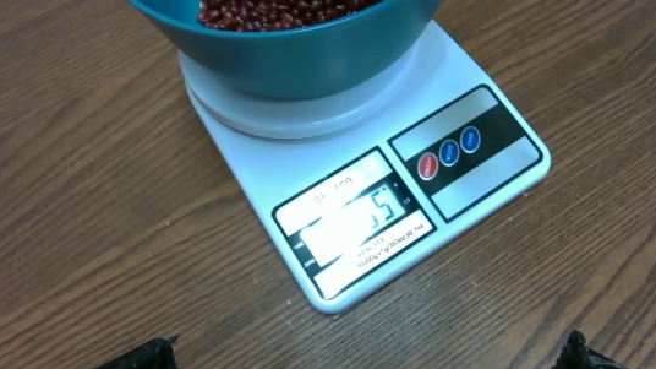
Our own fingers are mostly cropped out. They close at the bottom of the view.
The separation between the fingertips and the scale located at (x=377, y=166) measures 5.3 inches.
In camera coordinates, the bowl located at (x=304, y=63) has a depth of 6.1 inches.
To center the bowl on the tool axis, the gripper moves 1.0 inches to the left and 2.4 inches up.
